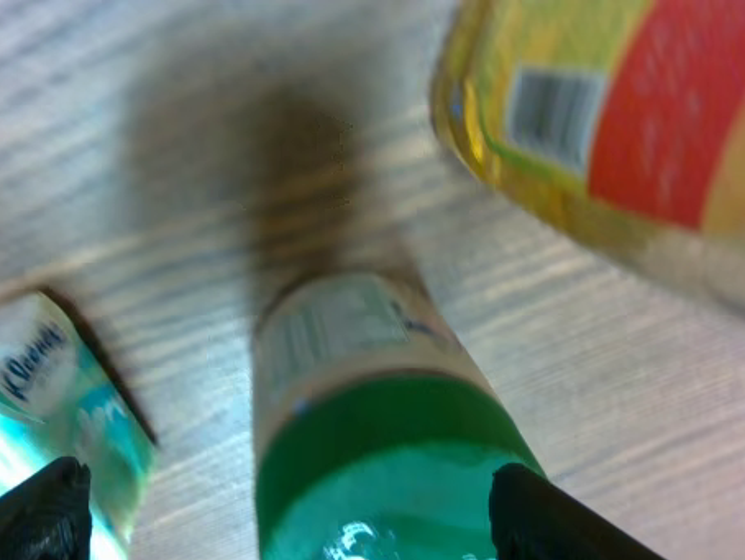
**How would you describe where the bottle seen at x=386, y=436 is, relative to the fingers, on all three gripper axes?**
Right 0.6 inches, up 0.0 inches, forward 0.5 inches.

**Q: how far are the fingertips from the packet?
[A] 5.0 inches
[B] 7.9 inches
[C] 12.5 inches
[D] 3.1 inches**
[D] 3.1 inches

